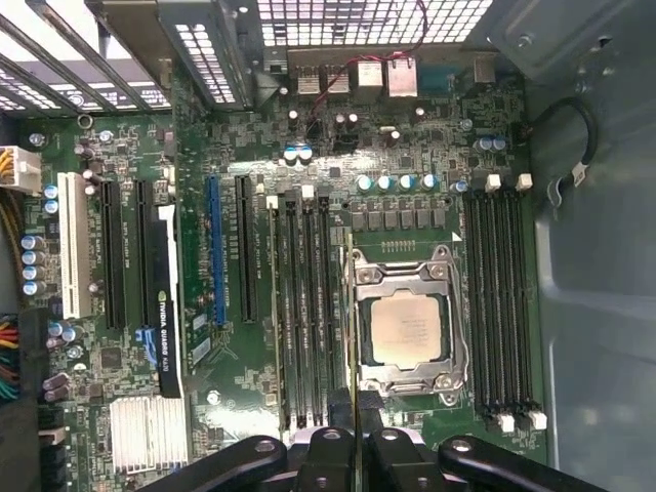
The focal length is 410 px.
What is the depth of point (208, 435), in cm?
25.1
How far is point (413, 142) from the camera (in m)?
0.262
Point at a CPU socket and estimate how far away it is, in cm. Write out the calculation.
Location: (408, 308)
Endpoints: (408, 262), (414, 394)
Span in pixels = √((414 − 408)² + (394 − 262)²) = 132 px
Actual span ≈ 8.3 cm
Distance from the camera = focal length × actual span ÷ span in pixels = 410 × 8.3 ÷ 132 = 25.8 cm
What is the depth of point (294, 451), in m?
0.110
